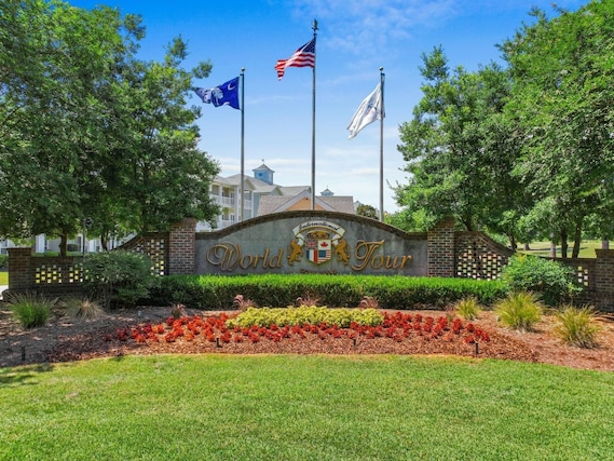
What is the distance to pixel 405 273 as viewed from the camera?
38.1 feet

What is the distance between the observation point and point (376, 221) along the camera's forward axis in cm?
1151

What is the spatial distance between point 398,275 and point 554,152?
4.78m

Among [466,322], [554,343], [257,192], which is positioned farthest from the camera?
[257,192]

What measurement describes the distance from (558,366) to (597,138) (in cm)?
487

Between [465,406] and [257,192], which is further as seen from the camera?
[257,192]

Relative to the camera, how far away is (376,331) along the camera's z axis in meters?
6.97

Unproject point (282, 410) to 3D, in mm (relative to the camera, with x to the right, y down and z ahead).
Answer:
(-246, 1805, 4120)

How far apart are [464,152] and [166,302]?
9714 mm

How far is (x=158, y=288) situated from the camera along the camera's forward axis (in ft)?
34.1

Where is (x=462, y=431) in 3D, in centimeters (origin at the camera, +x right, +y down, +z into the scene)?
(140, 181, 367)

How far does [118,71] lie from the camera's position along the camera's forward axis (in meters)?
13.8

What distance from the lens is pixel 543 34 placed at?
11.4m

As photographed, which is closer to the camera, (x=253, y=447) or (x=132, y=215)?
(x=253, y=447)

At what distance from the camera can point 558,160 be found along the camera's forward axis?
8.64 meters

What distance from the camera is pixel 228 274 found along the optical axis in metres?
11.8

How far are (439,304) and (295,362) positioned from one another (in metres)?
5.36

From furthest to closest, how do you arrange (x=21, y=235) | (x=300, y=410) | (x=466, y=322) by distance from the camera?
(x=21, y=235)
(x=466, y=322)
(x=300, y=410)

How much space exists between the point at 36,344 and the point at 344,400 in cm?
537

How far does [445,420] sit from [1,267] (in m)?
29.8

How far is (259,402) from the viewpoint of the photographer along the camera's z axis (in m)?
4.33

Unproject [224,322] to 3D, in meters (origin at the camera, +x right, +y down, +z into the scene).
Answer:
(-1.55, 1.74, 7.83)

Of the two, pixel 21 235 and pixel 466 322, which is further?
pixel 21 235
